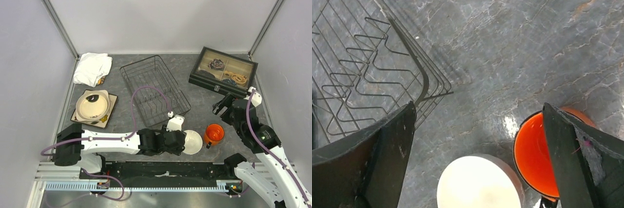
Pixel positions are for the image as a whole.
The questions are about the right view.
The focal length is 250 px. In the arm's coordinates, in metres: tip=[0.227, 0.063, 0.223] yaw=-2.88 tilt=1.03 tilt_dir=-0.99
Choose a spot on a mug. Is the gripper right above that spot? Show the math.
Mug: at (537, 154)
Going straight down, the gripper lands at: (552, 102)
Offset right in the picture ≈ -0.014 m
Offset up in the picture ≈ -0.065 m
Picture right, in the arm's axes = (cos(yaw), sin(yaw)) = (cos(-2.88), sin(-2.88)) = (-0.966, -0.259)
Picture up, in the arm's axes = (-sin(yaw), cos(yaw)) = (0.259, -0.966)
Move = offset right * picture right + offset up * picture up = -0.014 * (-0.966, -0.259) + (-0.065) * (0.259, -0.966) = (-0.003, 0.066) m
New position = tip + move = (0.227, 0.063) + (-0.003, 0.066) = (0.224, 0.129) m
Distance to move = sqrt((-0.003)^2 + 0.066^2) = 0.066 m
Lined up (within 0.02 m)? 0.066 >= 0.02, so no
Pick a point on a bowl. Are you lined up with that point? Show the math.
Bowl: at (479, 193)
Going straight down, the gripper lands at: (552, 102)
Offset right in the picture ≈ -0.096 m
Offset up in the picture ≈ -0.124 m
Picture right, in the arm's axes = (cos(yaw), sin(yaw)) = (cos(-2.88), sin(-2.88)) = (-0.966, -0.259)
Picture up, in the arm's axes = (-sin(yaw), cos(yaw)) = (0.259, -0.966)
Move = offset right * picture right + offset up * picture up = -0.096 * (-0.966, -0.259) + (-0.124) * (0.259, -0.966) = (0.061, 0.145) m
New position = tip + move = (0.227, 0.063) + (0.061, 0.145) = (0.288, 0.208) m
Distance to move = sqrt(0.061^2 + 0.145^2) = 0.157 m
Lined up (within 0.02 m)? 0.157 >= 0.02, so no
